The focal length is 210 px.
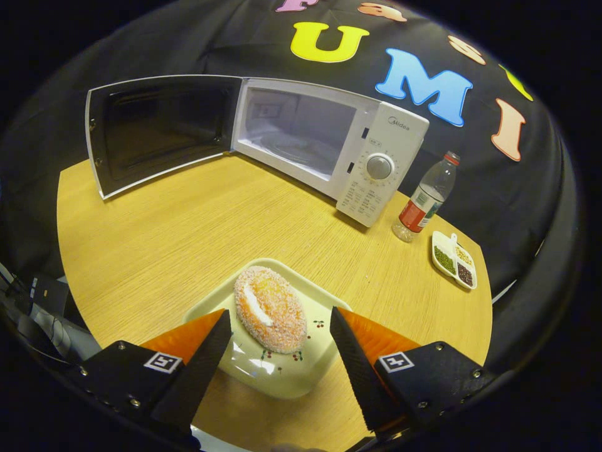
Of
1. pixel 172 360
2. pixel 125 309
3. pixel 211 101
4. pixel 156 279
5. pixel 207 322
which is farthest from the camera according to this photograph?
pixel 211 101

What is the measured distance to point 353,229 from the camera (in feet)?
1.230

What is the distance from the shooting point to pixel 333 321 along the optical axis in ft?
0.454

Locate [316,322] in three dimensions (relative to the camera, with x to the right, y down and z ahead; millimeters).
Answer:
(20, 125, 208)

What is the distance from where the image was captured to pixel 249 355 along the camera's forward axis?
155 millimetres

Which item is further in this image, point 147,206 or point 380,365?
point 147,206

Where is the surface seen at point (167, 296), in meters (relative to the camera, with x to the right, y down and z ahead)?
(-0.148, 0.090, 0.176)

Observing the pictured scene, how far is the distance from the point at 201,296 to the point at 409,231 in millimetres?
392

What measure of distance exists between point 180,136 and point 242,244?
0.293m

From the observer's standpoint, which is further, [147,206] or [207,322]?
[147,206]

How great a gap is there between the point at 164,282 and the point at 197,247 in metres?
0.074

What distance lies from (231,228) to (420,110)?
30.00 inches

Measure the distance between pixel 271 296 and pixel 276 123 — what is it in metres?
0.426

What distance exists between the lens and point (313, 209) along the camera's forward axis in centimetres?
38.5

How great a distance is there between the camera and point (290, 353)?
15.6cm

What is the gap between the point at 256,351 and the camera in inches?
6.29

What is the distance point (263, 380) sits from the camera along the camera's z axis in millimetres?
136

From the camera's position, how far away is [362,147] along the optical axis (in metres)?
0.315

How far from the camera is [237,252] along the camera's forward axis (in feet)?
0.851

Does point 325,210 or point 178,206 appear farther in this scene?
point 325,210

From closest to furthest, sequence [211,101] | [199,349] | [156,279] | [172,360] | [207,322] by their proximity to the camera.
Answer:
[172,360]
[199,349]
[207,322]
[156,279]
[211,101]

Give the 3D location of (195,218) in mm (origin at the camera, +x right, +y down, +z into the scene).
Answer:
(-162, -14, 280)

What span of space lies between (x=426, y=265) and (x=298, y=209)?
11.50 inches
